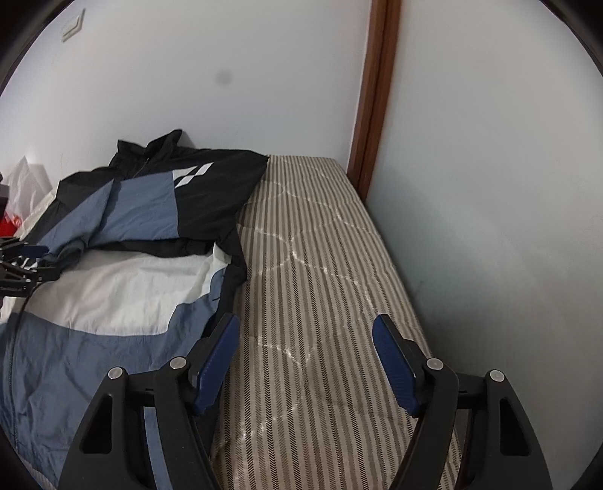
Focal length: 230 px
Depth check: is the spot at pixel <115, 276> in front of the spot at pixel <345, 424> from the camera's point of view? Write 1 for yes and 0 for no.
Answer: 0
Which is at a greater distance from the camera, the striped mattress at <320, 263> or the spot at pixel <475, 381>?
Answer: the striped mattress at <320, 263>
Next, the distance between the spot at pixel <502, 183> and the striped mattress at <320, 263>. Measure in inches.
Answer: 9.3 inches
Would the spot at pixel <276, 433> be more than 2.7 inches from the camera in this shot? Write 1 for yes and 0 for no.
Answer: 1
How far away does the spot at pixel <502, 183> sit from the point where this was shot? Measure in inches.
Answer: 7.4 inches
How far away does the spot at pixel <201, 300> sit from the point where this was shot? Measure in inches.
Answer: 7.3 inches
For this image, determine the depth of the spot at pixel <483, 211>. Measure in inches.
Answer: 8.7 inches
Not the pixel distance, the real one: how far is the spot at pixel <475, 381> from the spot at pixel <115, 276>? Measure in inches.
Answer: 12.4 inches
